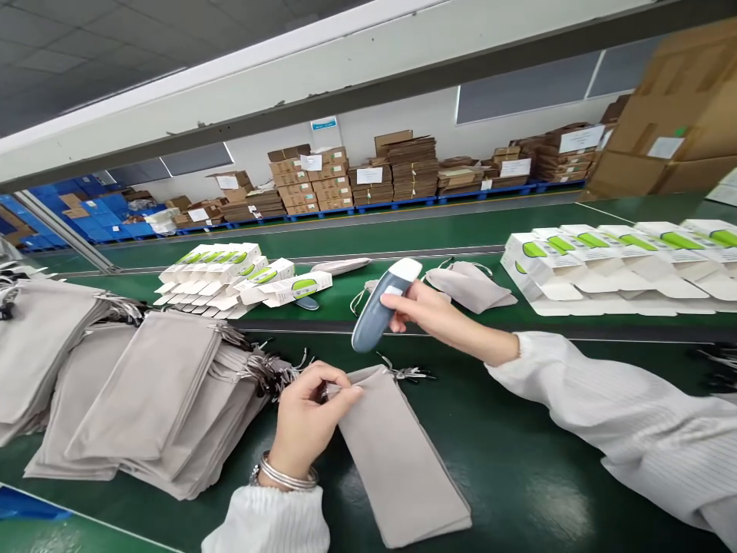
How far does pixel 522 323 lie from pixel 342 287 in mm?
387

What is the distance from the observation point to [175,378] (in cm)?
24.2

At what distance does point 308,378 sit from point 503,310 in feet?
1.444

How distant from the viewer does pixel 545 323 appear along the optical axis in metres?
0.505

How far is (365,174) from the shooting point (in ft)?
10.093

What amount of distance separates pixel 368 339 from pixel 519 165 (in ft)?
11.752

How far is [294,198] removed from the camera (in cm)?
325.3

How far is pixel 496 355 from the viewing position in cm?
29.6

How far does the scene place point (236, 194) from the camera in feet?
10.966

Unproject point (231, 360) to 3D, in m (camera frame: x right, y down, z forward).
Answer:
(-0.182, 0.149, 0.293)

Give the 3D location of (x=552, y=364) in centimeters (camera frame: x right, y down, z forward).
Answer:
(17.1, 11.2, 26.9)

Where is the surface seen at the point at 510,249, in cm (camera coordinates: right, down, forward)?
(32.0, -8.3, 64.0)

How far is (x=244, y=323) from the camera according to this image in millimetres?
538

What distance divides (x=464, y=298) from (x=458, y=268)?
0.402ft

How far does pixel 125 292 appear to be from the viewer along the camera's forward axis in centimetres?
100.5

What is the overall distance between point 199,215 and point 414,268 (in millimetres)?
4522

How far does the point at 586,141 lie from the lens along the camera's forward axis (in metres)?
2.585

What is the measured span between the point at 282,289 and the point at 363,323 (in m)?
0.296
